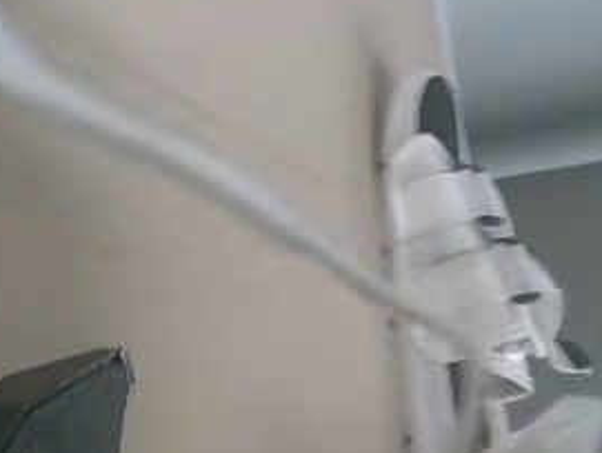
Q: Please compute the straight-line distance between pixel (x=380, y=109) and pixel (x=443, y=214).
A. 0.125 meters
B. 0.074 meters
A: B
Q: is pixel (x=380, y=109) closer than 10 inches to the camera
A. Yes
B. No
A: B
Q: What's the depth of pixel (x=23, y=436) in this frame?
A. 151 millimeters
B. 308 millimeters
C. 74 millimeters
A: C
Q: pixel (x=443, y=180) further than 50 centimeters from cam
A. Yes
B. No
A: B
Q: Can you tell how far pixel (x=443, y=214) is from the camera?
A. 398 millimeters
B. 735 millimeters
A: A
